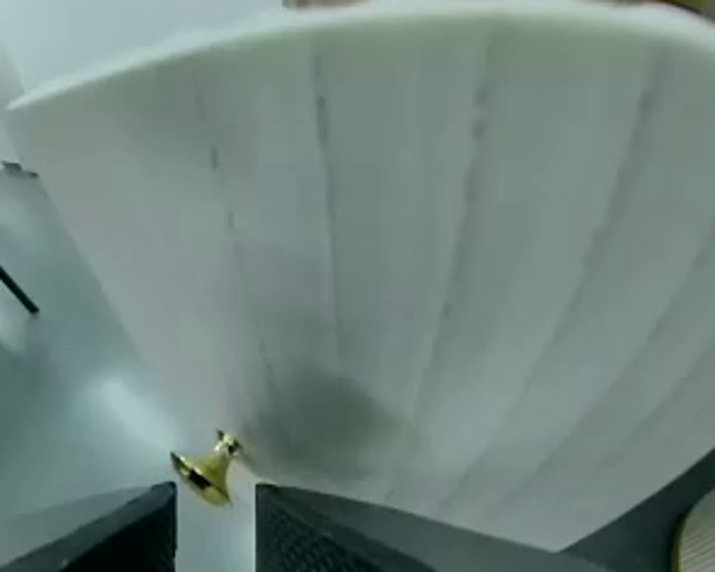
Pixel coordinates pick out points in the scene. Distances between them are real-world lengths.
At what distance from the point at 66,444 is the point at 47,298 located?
0.687 metres

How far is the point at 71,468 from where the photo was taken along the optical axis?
0.570 m

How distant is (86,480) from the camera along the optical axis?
55.9cm

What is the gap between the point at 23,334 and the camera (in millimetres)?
852

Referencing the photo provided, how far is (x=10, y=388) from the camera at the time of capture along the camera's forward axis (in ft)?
2.266

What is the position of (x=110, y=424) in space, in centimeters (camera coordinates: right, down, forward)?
(-54.5, 32.4, 67.0)

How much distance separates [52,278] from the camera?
3.563 feet

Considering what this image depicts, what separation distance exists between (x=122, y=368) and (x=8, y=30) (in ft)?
6.752

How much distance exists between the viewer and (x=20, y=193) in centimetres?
186.2

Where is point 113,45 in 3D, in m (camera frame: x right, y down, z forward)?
(-0.796, -0.909, 1.000)

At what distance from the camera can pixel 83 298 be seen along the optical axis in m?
1.006

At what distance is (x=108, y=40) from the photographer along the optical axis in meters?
0.992

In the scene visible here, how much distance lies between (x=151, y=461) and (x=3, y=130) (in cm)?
322.8

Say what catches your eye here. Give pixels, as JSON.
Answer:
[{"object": "small brass knob", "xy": [210, 470]}]

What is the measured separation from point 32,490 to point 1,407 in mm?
317
